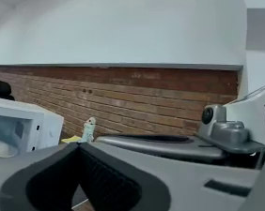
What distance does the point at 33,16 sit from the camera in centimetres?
163.2

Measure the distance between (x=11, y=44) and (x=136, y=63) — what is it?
2.503 metres

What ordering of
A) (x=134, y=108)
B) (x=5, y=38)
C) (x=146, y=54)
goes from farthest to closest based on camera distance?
(x=5, y=38) → (x=134, y=108) → (x=146, y=54)

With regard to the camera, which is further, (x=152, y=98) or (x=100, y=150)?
(x=152, y=98)

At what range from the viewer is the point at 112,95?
3.807 ft

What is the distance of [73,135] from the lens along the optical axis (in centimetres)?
125.4

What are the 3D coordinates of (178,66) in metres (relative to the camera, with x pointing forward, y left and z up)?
(0.909, -0.297, 0.233)

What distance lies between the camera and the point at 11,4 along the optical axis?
2018 millimetres

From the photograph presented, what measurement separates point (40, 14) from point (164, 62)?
2008 millimetres

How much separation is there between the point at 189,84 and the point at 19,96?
7.077 feet

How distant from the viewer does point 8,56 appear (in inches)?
71.03

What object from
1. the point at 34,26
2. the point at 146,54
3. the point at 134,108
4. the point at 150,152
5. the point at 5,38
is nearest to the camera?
the point at 150,152

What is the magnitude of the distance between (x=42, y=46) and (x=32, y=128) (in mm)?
1382

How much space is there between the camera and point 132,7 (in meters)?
1.002

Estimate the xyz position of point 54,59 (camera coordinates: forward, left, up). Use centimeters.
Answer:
(127.9, 79.2, 47.4)

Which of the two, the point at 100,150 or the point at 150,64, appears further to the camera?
the point at 150,64

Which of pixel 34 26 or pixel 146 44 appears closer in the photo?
pixel 146 44

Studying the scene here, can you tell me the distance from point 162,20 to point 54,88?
1.269 metres

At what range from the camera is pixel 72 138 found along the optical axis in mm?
1120

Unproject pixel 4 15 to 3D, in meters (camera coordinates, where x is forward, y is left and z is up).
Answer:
(2.377, 3.518, 2.550)

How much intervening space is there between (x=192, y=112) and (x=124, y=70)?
22.46 inches

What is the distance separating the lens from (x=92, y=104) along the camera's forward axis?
121.7 cm

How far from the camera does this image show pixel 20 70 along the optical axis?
1.780 meters
